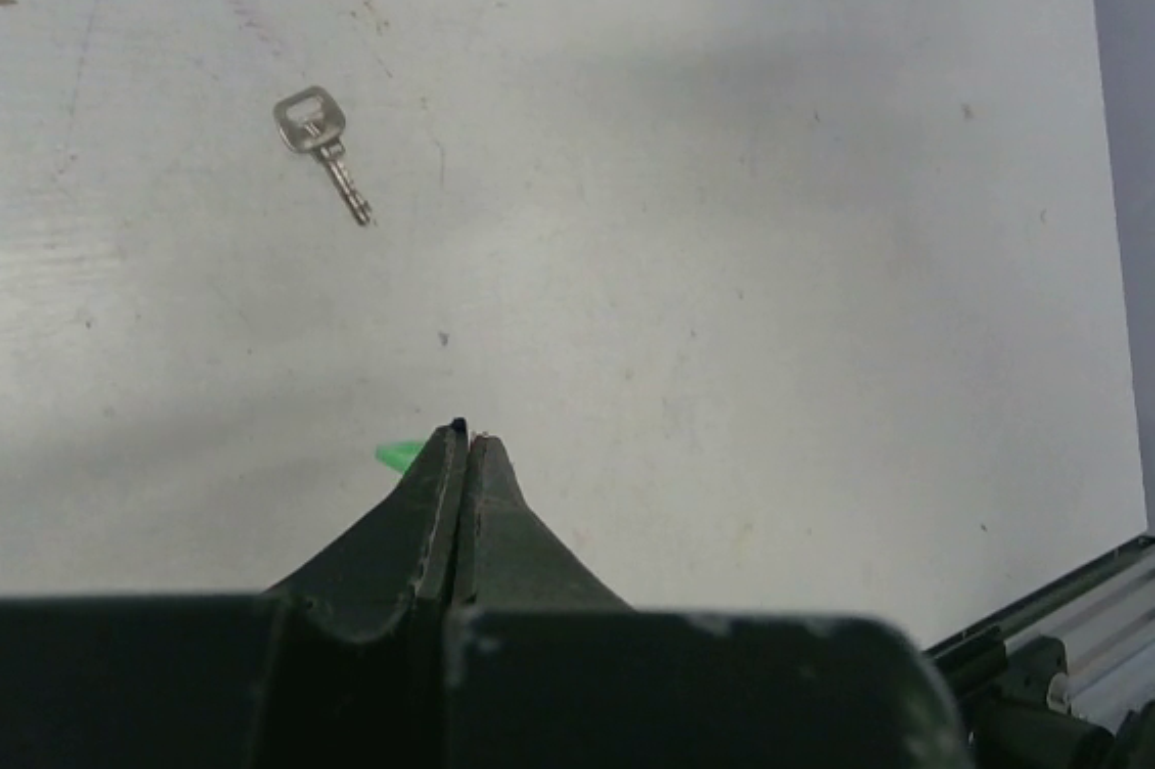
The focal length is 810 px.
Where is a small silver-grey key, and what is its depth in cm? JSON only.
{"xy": [311, 121], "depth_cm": 29.4}
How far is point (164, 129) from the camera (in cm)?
27.0
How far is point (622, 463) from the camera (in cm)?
36.1
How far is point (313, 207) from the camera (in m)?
0.295
